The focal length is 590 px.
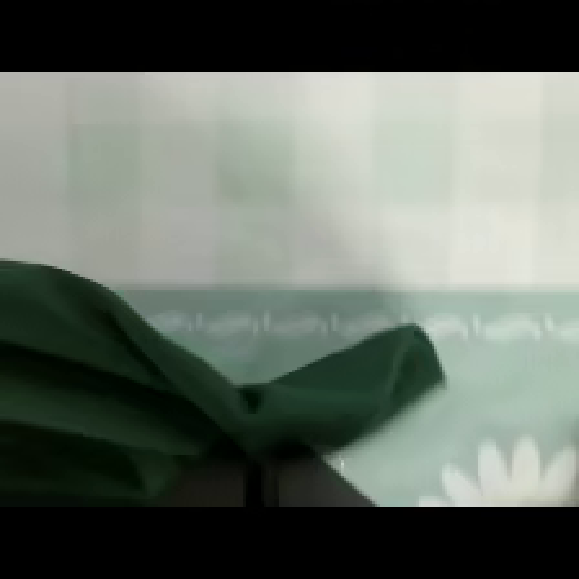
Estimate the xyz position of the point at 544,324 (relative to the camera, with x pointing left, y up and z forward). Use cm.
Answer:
(-15.2, -0.1, 30.7)

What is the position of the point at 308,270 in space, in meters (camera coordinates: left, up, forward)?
(-0.031, 0.028, 0.318)

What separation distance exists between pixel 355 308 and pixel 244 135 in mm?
110

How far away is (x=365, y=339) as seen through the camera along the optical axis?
12.51 inches

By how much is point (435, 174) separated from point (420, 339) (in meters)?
0.087

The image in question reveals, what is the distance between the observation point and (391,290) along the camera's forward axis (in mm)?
315

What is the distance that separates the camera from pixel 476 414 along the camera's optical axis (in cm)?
31.4

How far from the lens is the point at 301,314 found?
0.320 m

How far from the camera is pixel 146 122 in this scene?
1.055 feet

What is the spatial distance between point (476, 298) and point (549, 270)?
0.038 meters

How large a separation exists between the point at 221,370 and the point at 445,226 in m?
0.142

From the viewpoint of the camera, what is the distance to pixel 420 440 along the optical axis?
31.8 centimetres

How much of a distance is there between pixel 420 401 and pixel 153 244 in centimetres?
16.7

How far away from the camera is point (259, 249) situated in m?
0.320

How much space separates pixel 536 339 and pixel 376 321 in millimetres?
82

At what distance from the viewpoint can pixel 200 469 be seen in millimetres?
151

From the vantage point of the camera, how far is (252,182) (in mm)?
318

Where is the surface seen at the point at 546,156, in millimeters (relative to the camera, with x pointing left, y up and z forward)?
(-149, 84, 301)
